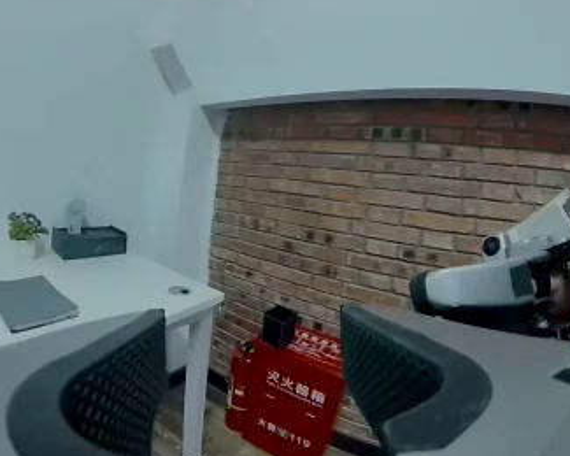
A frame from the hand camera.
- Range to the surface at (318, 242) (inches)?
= 40.0
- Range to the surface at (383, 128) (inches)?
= 34.3
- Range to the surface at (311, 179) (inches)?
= 39.6
